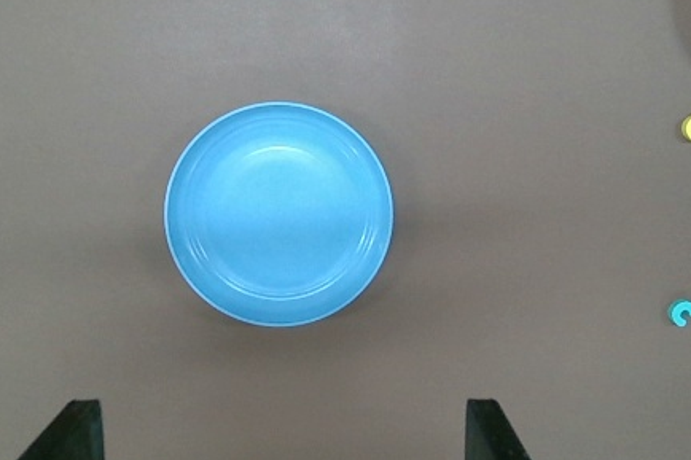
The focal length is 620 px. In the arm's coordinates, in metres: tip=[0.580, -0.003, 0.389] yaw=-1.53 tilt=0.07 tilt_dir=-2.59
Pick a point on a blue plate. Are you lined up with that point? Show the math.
Blue plate: pixel (279, 209)
Going straight down, the gripper lands at: (299, 186)
Gap right in the image ≈ -0.019 m
Gap up in the image ≈ -0.020 m
Image right, in the arm's axes = (cos(yaw), sin(yaw)) = (cos(-1.53), sin(-1.53)) = (0.041, -0.999)
Image up, in the arm's axes = (-sin(yaw), cos(yaw)) = (0.999, 0.041)
Move = gap right · image right + gap up · image up = -0.019 · (0.041, -0.999) + (-0.020) · (0.999, 0.041) = (-0.021, 0.018) m
New position = tip + move = (0.580, -0.003) + (-0.021, 0.018) = (0.559, 0.015) m
Length of the move = √((-0.021)² + 0.018²) = 0.028 m
Lined up (within 0.02 m)? 0.028 ≥ 0.02, so no
